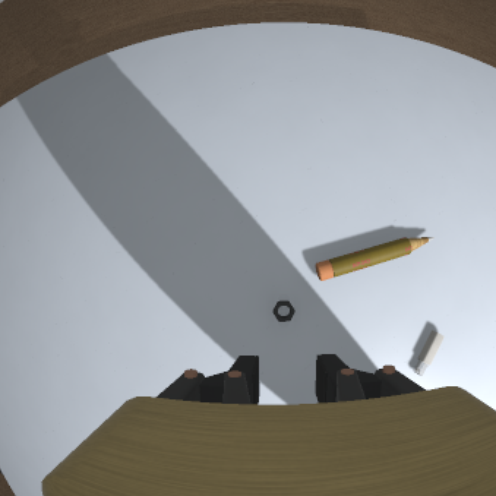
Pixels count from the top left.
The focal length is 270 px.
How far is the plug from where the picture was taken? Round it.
~26 cm.
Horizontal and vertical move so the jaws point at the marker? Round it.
Right: 8 cm, up: 6 cm.
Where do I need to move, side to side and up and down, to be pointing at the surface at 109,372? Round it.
Left: 21 cm, down: 8 cm.
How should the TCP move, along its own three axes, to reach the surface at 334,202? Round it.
Right: 6 cm, up: 11 cm, forward: 16 cm.
